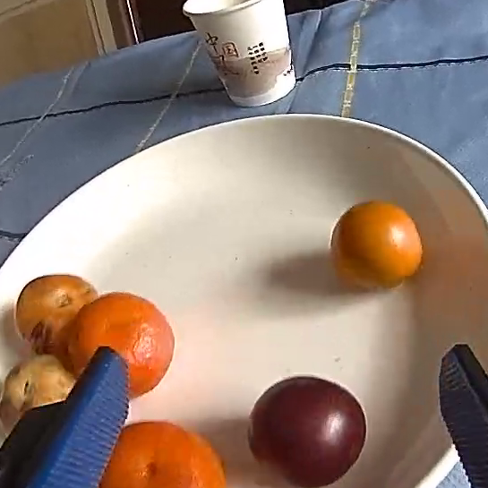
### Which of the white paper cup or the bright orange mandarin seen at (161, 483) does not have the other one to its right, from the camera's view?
The white paper cup

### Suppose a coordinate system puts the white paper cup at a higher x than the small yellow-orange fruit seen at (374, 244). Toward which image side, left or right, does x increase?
Left

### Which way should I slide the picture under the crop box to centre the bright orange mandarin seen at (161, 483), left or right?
Right

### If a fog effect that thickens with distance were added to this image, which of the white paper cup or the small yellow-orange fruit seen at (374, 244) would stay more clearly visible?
The small yellow-orange fruit

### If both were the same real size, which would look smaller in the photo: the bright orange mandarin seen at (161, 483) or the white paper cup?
The white paper cup

